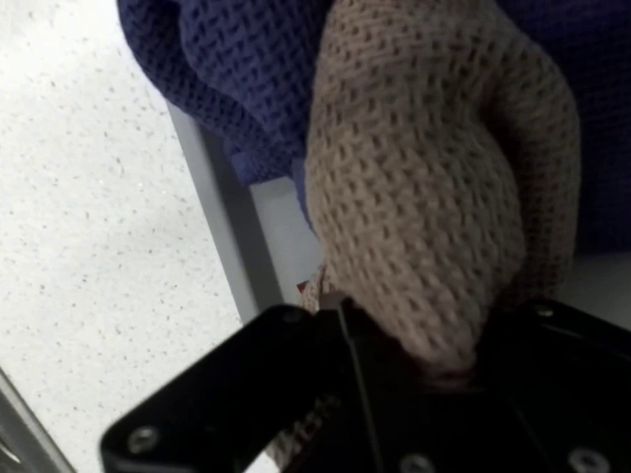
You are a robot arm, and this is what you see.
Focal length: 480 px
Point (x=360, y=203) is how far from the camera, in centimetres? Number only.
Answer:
11.6
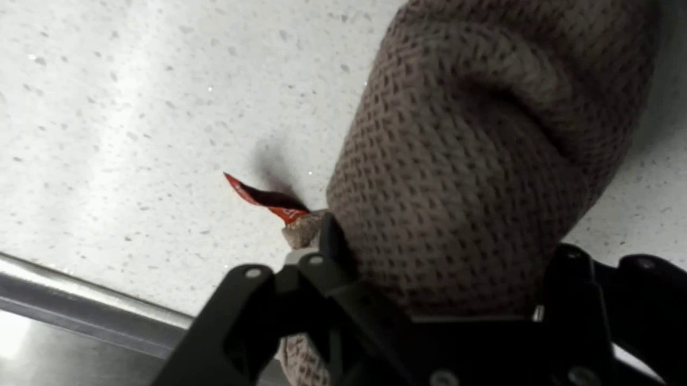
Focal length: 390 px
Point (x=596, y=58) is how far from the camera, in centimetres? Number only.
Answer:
11.3
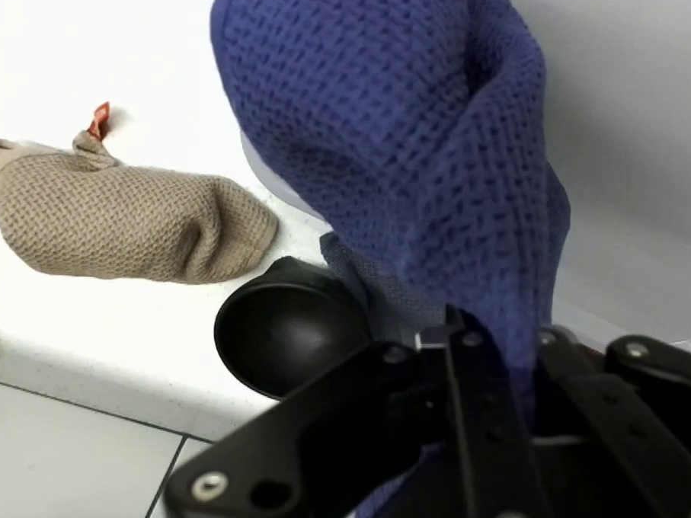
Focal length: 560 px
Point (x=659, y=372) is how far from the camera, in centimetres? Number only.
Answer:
11.0
